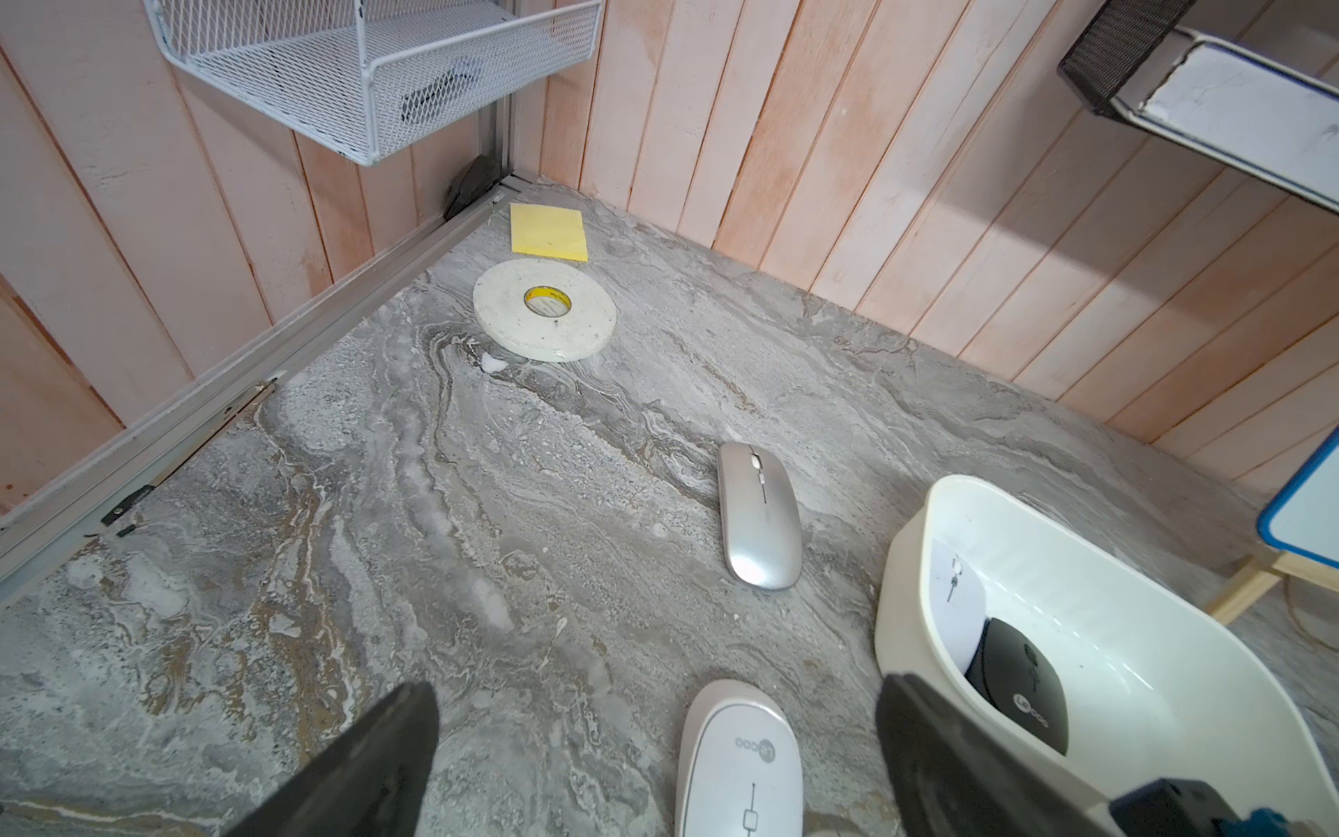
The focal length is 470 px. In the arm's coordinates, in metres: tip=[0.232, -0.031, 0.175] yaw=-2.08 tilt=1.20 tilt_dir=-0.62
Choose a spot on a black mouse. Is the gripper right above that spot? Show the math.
Black mouse: pixel (1022, 681)
Going straight down, the gripper lands at: (563, 790)
Gap right in the image ≈ 0.261 m
Gap up in the image ≈ 0.051 m
Image right, in the arm's axes = (cos(yaw), sin(yaw)) = (cos(-2.08), sin(-2.08)) = (-0.487, -0.873)
Image up, in the arm's axes = (-sin(yaw), cos(yaw)) = (0.873, -0.487)
Move = gap right × image right + gap up × image up = 0.261 × (-0.487, -0.873) + 0.051 × (0.873, -0.487) = (-0.083, -0.253) m
Goal = tip + move = (0.232, -0.031) + (-0.083, -0.253) = (0.149, -0.284) m
Length of the move = √((-0.083)² + (-0.253)²) = 0.266 m
Lined up (within 0.02 m)? 0.266 ≥ 0.02, so no
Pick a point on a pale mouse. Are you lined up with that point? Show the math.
Pale mouse: pixel (739, 762)
Going straight down, the gripper lands at: (563, 790)
Gap right in the image ≈ 0.077 m
Gap up in the image ≈ 0.008 m
Image right, in the arm's axes = (cos(yaw), sin(yaw)) = (cos(-2.08), sin(-2.08)) = (-0.487, -0.873)
Image up, in the arm's axes = (-sin(yaw), cos(yaw)) = (0.873, -0.487)
Move = gap right × image right + gap up × image up = 0.077 × (-0.487, -0.873) + 0.008 × (0.873, -0.487) = (-0.031, -0.071) m
Goal = tip + move = (0.232, -0.031) + (-0.031, -0.071) = (0.201, -0.102) m
Length of the move = √((-0.031)² + (-0.071)²) = 0.077 m
Lined up (within 0.02 m)? 0.077 ≥ 0.02, so no
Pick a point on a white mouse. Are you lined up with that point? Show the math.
White mouse: pixel (957, 587)
Going straight down, the gripper lands at: (563, 790)
Gap right in the image ≈ 0.245 m
Gap up in the image ≈ 0.105 m
Image right, in the arm's axes = (cos(yaw), sin(yaw)) = (cos(-2.08), sin(-2.08)) = (-0.487, -0.873)
Image up, in the arm's axes = (-sin(yaw), cos(yaw)) = (0.873, -0.487)
Move = gap right × image right + gap up × image up = 0.245 × (-0.487, -0.873) + 0.105 × (0.873, -0.487) = (-0.028, -0.265) m
Goal = tip + move = (0.232, -0.031) + (-0.028, -0.265) = (0.204, -0.296) m
Length of the move = √((-0.028)² + (-0.265)²) = 0.266 m
Lined up (within 0.02 m)? 0.266 ≥ 0.02, so no
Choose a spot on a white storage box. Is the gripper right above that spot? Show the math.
White storage box: pixel (899, 579)
Going straight down, the gripper lands at: (563, 790)
Gap right in the image ≈ 0.190 m
Gap up in the image ≈ 0.099 m
Image right, in the arm's axes = (cos(yaw), sin(yaw)) = (cos(-2.08), sin(-2.08)) = (-0.487, -0.873)
Image up, in the arm's axes = (-sin(yaw), cos(yaw)) = (0.873, -0.487)
Move = gap right × image right + gap up × image up = 0.190 × (-0.487, -0.873) + 0.099 × (0.873, -0.487) = (-0.006, -0.214) m
Goal = tip + move = (0.232, -0.031) + (-0.006, -0.214) = (0.226, -0.245) m
Length of the move = √((-0.006)² + (-0.214)²) = 0.214 m
Lined up (within 0.02 m)? 0.214 ≥ 0.02, so no
